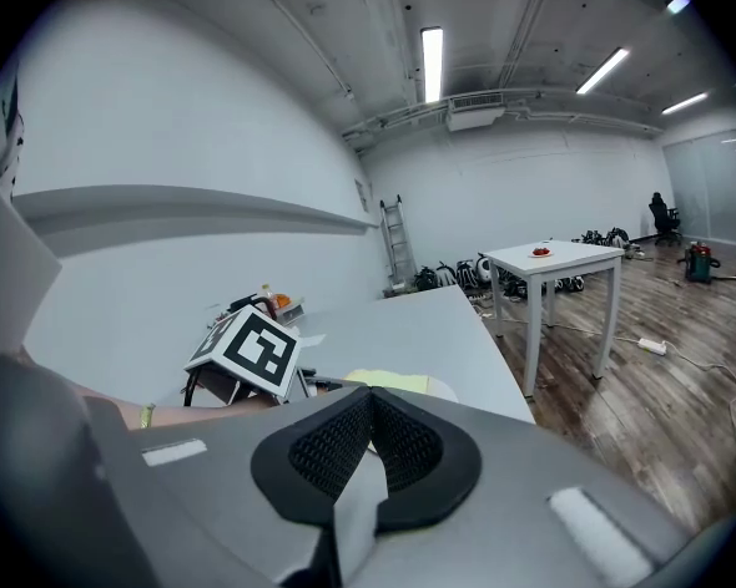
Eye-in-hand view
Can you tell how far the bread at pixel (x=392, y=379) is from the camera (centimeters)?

Around 33 centimeters

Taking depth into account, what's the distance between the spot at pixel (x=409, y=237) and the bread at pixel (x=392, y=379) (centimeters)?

Around 331 centimeters

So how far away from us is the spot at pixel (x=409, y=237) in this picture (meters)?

Around 3.33 meters

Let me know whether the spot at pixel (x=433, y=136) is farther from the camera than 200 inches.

No

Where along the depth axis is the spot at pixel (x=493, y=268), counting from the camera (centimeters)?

Around 131 centimeters

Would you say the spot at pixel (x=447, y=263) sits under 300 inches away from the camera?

Yes

